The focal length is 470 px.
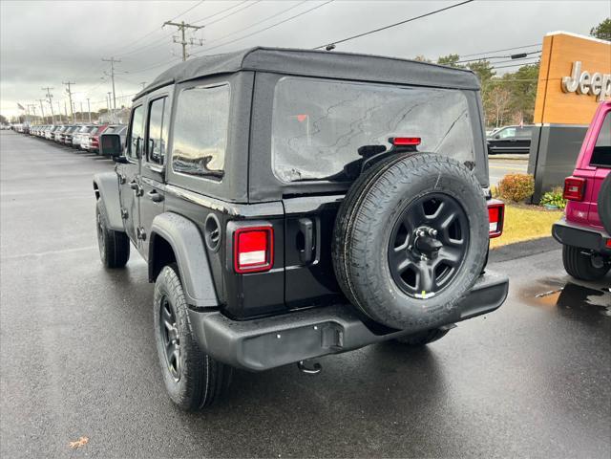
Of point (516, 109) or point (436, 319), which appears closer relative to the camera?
point (436, 319)

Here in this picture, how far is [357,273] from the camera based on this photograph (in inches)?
85.5

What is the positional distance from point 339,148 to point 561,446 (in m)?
2.00

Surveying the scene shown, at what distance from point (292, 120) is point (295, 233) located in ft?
1.86

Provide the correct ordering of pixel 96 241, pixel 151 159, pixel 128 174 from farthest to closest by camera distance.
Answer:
pixel 96 241, pixel 128 174, pixel 151 159

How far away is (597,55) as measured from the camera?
10.1 meters

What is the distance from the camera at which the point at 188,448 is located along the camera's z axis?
251cm

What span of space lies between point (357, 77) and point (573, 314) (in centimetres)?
328

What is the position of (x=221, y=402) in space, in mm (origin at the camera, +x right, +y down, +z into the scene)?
(-523, 1067, 2916)

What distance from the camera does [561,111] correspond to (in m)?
9.68

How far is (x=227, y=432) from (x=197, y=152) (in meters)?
1.59

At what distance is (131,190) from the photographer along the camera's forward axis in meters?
4.18

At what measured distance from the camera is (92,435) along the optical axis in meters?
2.61

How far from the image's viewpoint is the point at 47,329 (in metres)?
4.02

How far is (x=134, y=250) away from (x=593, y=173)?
5.67 metres

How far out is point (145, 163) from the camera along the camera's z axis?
12.0ft

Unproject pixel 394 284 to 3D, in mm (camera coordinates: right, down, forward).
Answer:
(434, 267, 2287)

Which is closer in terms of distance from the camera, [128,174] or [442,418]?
[442,418]

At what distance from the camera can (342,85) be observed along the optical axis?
252cm

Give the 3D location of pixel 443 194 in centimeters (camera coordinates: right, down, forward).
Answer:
(68, -17, 234)

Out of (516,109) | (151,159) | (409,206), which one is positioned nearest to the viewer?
(409,206)

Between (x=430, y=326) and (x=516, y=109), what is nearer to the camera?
(x=430, y=326)

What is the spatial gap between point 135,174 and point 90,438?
6.99ft
